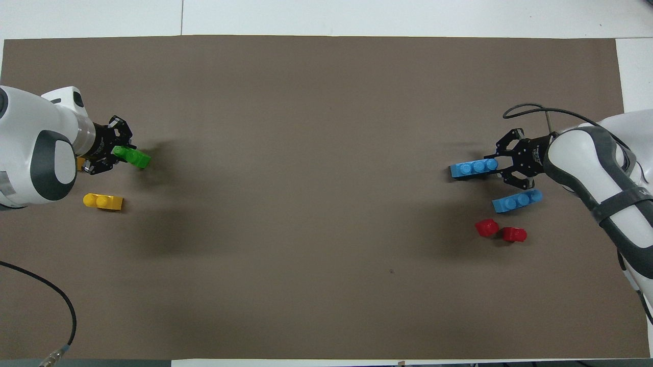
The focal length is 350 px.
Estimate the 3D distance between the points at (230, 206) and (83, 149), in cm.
32.1
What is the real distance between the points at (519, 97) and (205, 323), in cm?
94.6
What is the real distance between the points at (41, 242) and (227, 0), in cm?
76.0
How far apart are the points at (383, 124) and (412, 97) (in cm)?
10.0
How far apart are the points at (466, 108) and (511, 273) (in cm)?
41.8
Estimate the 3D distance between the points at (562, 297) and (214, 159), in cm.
90.2
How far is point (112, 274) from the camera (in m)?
0.826
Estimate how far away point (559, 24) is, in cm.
90.8
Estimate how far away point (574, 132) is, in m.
0.529
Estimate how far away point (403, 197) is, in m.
0.852
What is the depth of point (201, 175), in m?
0.860
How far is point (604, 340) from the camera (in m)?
0.813
